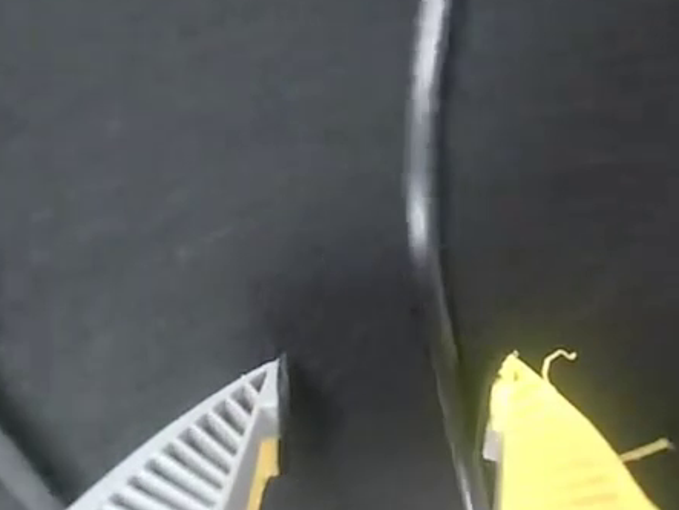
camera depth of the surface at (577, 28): 12 cm
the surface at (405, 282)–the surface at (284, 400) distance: 3 cm
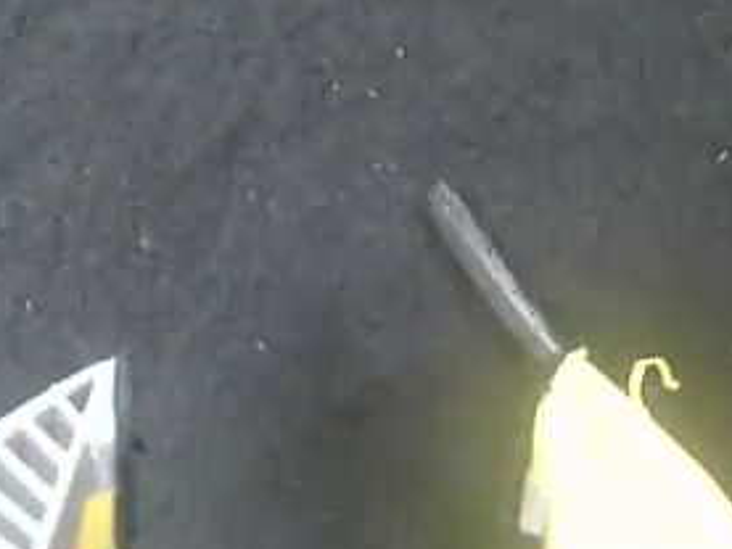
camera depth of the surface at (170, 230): 17 cm
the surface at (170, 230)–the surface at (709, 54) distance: 8 cm
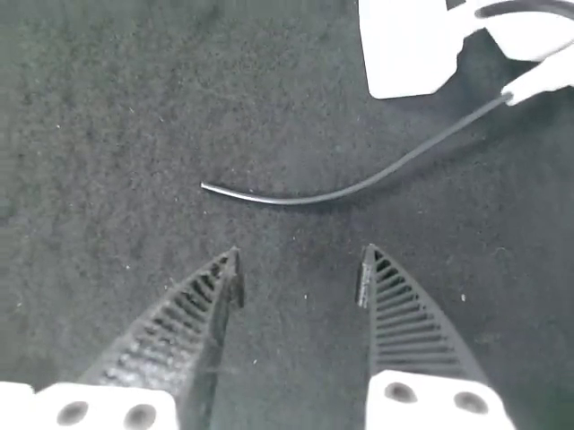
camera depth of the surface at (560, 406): 15 cm
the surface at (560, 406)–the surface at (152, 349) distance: 15 cm
